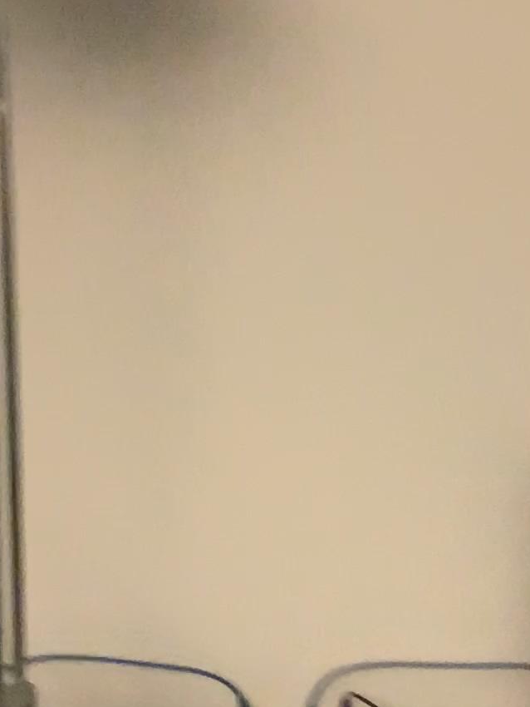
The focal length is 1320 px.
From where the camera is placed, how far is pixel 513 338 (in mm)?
1779

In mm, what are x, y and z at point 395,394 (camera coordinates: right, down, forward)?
(181, 56, 1825)

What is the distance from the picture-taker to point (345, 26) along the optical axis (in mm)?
1759

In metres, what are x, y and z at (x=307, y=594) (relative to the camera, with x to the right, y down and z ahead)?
(0.06, 0.35, 1.90)

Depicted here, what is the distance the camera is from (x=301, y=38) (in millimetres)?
1773

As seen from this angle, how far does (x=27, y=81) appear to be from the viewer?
6.11ft

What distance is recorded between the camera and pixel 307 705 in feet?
6.29

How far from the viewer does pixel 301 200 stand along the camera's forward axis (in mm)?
1810

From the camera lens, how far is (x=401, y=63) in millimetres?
1751

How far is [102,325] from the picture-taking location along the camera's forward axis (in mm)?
1893

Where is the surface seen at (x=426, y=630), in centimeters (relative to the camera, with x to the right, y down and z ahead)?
(23, 40, 187)

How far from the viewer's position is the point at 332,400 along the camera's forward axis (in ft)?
6.06
